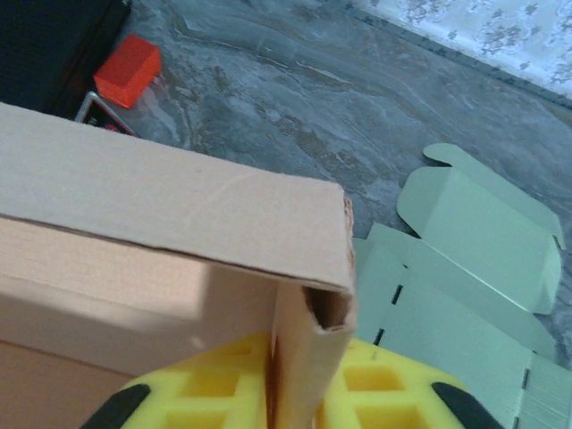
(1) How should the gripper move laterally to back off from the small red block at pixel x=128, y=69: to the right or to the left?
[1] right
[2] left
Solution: [1] right
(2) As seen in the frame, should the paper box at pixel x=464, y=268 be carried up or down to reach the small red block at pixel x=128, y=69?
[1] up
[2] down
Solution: [1] up
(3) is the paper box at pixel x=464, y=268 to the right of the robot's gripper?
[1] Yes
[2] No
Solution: [1] Yes
